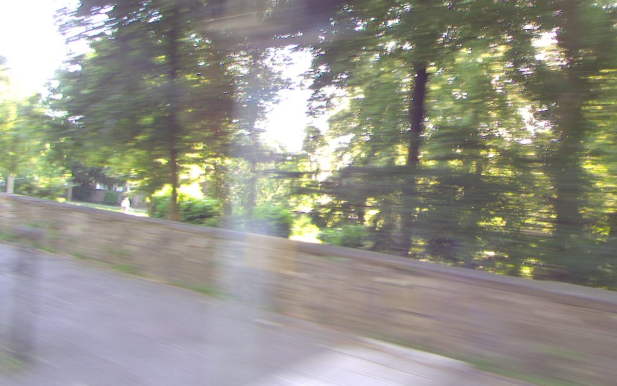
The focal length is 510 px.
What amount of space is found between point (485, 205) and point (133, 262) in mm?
5215

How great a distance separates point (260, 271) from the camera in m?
2.81

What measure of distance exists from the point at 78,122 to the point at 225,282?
28.9ft

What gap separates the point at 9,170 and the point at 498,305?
54.4 feet

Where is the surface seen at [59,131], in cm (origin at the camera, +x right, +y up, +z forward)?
(-595, 138, 1331)

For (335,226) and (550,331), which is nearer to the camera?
(550,331)

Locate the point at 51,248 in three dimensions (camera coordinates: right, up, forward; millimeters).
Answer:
(-4378, -945, 9372)

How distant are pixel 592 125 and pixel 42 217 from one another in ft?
30.0

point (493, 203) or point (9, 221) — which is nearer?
point (493, 203)

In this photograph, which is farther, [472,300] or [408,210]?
[408,210]

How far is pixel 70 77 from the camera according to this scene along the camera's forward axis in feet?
42.9

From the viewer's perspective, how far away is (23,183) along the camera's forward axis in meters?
19.7

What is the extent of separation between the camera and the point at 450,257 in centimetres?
690

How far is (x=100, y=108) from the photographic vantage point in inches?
499

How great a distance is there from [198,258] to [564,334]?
4676 millimetres

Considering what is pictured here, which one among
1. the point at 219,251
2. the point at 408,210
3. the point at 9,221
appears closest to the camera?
the point at 219,251

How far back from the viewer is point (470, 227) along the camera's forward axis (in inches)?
290

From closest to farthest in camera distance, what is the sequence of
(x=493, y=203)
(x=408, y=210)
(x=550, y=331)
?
1. (x=550, y=331)
2. (x=408, y=210)
3. (x=493, y=203)

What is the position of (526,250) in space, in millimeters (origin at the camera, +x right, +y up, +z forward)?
(2868, -724, 6313)

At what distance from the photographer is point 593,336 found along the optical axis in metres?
3.77

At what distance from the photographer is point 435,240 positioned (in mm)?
6801

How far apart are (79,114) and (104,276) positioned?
21.0 feet

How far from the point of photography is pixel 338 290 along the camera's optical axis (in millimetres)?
5403
